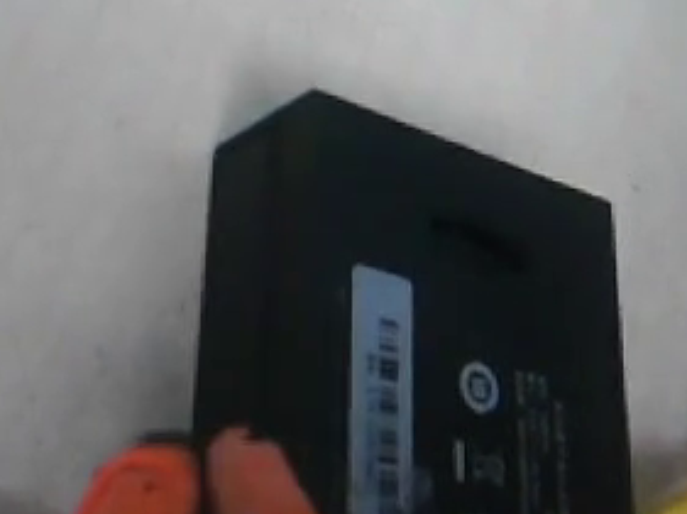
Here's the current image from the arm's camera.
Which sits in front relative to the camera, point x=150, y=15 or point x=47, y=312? Point x=47, y=312.
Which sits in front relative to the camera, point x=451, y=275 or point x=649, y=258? Point x=451, y=275.
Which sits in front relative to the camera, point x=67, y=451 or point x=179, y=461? Point x=179, y=461.
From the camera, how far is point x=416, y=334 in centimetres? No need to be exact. 14 centimetres.
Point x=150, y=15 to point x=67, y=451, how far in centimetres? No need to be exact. 6 centimetres.
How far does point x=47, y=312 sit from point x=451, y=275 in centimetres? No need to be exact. 5 centimetres.
